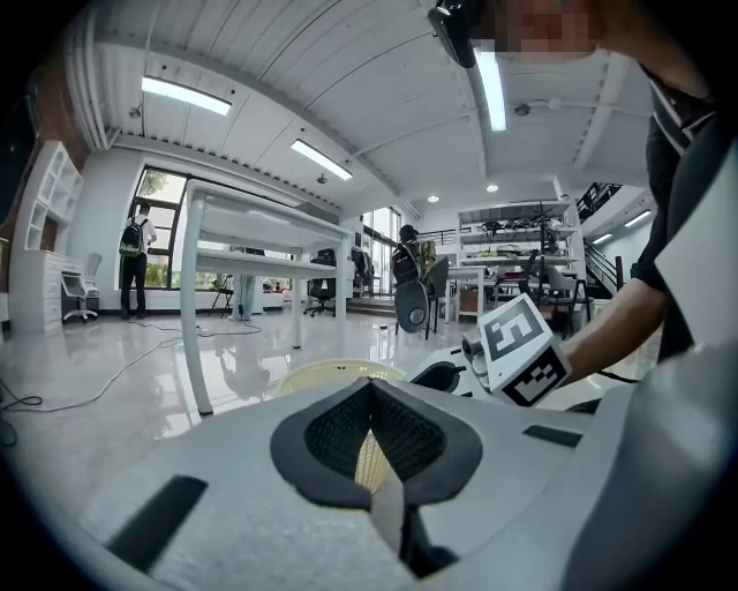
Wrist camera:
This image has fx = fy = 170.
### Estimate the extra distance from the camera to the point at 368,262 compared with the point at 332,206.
about 0.77 m

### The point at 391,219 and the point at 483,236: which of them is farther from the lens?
the point at 391,219

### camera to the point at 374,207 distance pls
about 4.31 m

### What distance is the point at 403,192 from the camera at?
about 3.81 m

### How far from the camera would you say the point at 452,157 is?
about 2.54 m

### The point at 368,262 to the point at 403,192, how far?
about 2.36 m

